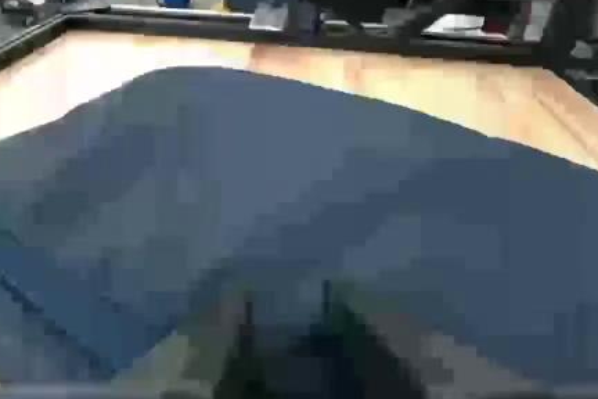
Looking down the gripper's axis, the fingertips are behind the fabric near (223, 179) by 4.7 centimeters.
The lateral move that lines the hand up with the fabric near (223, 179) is 1.8 centimeters to the left.
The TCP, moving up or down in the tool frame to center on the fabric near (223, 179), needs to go 1.5 centimeters up.
